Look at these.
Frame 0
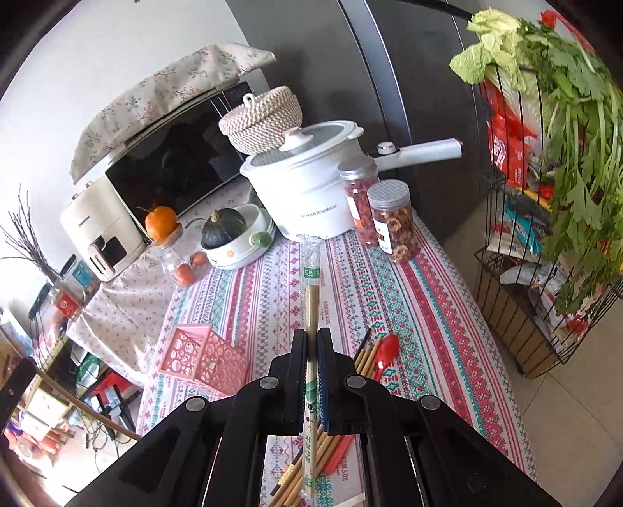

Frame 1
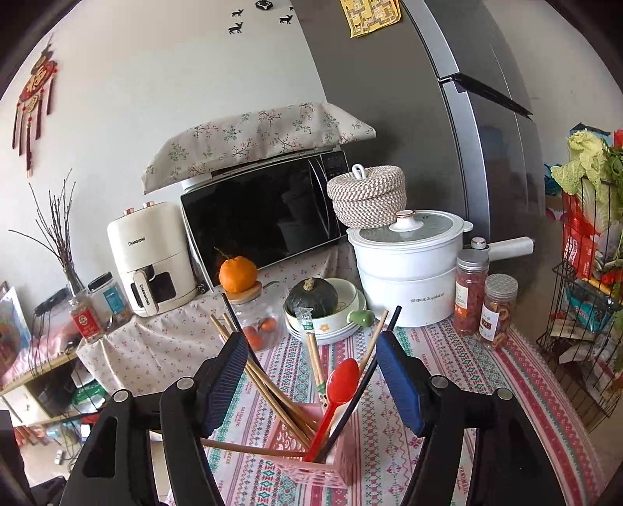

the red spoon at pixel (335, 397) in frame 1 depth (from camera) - 184 millimeters
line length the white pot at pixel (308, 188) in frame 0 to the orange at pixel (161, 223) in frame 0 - 342 millimeters
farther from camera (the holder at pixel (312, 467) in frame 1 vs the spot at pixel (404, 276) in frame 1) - the spot at pixel (404, 276) in frame 1
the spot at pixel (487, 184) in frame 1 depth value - 428 millimeters
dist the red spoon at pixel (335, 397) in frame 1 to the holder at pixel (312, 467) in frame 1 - 73 millimeters
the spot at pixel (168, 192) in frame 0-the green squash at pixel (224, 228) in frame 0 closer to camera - the green squash at pixel (224, 228) in frame 0
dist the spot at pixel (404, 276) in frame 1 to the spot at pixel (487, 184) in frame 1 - 341 millimeters
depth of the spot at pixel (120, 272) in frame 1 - 515 millimeters
